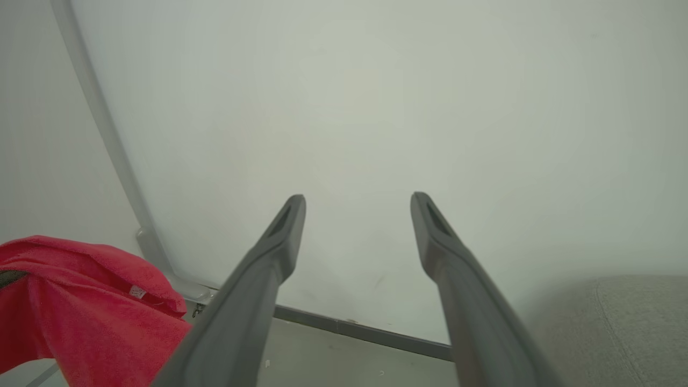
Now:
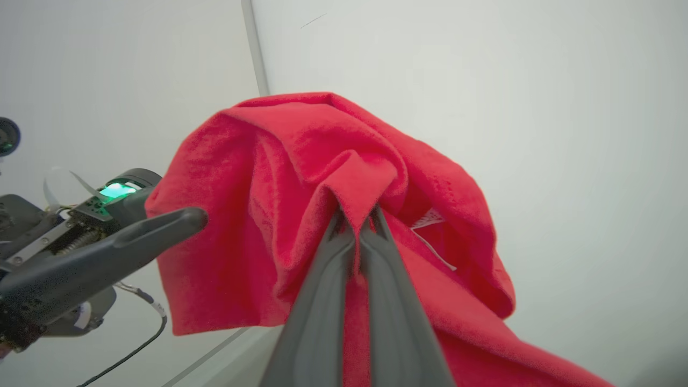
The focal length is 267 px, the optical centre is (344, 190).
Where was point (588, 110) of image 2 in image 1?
[439, 14]
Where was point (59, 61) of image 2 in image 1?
out of view
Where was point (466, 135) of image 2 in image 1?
[317, 48]
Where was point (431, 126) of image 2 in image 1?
[276, 35]
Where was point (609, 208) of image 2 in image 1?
[457, 130]
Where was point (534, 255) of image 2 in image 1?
[392, 187]
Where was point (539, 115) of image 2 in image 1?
[391, 20]
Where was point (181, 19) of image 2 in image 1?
out of view
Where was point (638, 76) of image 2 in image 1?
out of view
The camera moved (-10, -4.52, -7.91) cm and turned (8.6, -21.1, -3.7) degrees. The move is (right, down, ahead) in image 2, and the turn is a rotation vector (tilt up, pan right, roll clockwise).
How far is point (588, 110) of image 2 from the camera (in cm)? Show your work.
Match in image 1: (439, 14)
Lens distortion: too large to triangulate
Estimated depth ≈ 35.7 cm
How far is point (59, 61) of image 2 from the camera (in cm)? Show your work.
Match in image 1: out of view, so can't triangulate
Estimated depth ≈ 43.0 cm
